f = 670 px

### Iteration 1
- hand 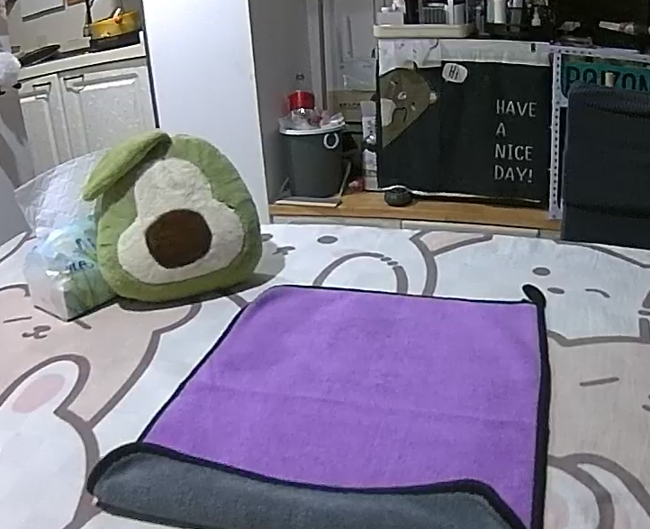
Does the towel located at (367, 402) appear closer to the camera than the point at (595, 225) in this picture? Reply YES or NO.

YES


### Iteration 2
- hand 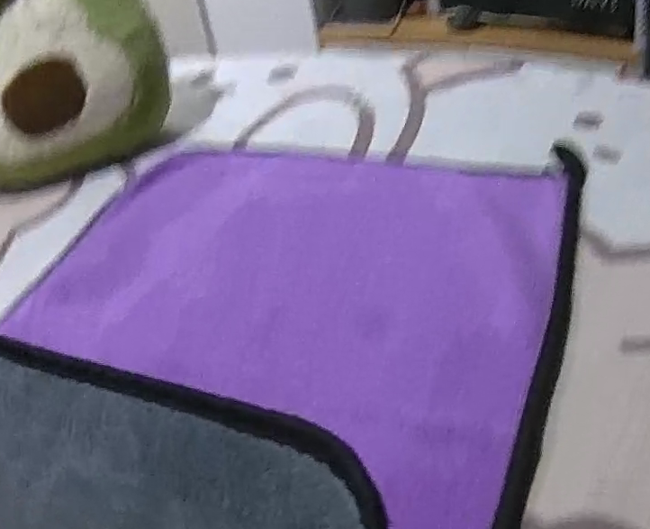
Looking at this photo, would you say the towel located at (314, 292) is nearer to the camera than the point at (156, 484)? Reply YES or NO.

NO

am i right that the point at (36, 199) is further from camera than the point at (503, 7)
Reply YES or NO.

NO

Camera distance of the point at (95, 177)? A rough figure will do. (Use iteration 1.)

approximately 0.7 m

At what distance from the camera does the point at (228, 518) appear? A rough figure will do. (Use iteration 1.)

approximately 0.4 m

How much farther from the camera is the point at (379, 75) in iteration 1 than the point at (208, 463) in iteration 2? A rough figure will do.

2.2 m

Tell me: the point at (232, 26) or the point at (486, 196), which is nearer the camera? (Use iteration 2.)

the point at (486, 196)

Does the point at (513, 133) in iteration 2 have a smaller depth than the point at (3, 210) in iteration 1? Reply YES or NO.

YES

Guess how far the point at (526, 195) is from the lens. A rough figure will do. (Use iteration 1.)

approximately 2.3 m

